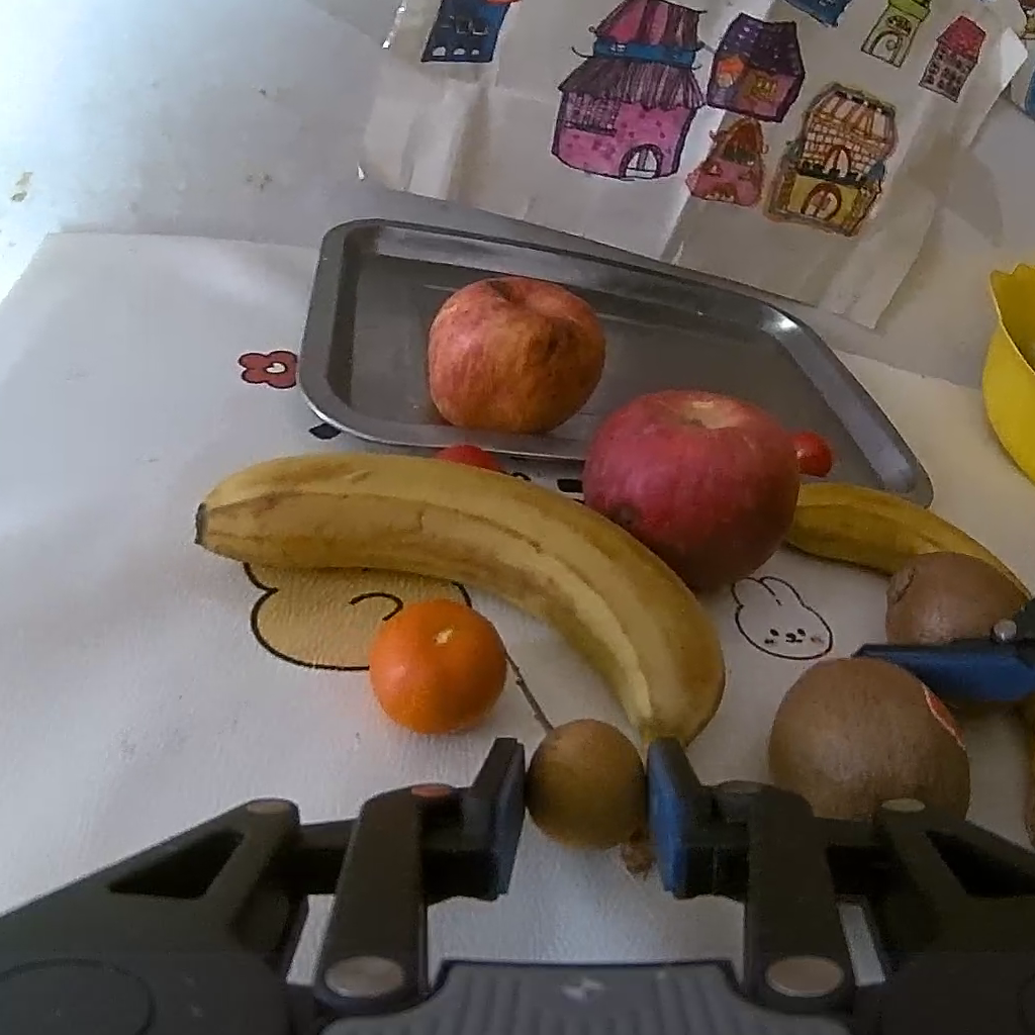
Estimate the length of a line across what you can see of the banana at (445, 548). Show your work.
True size ≈ 13.9 cm
Endpoints: (255, 465), (724, 671)
Apparent size = sqrt((724 - 255)^2 + (671 - 465)^2) = 512 px
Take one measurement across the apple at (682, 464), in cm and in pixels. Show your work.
True size ≈ 6.6 cm
Endpoints: (616, 411), (780, 542)
Apparent size = sqrt((780 - 616)^2 + (542 - 411)^2) = 210 px
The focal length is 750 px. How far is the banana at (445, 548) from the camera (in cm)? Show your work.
Distance from the camera = focal length * true size / apparent size = 750 * 13.9 / 512 = 20.4 cm
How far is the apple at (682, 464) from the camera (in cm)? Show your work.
Distance from the camera = focal length * true size / apparent size = 750 * 6.6 / 210 = 23.6 cm
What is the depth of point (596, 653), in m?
0.197
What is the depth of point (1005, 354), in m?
0.436
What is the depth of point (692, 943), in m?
0.159
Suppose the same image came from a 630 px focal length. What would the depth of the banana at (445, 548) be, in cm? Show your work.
Distance from the camera = focal length * true size / apparent size = 630 * 13.9 / 512 = 17.1 cm
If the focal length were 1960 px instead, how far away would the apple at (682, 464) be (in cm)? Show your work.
Distance from the camera = focal length * true size / apparent size = 1960 * 6.6 / 210 = 61.6 cm
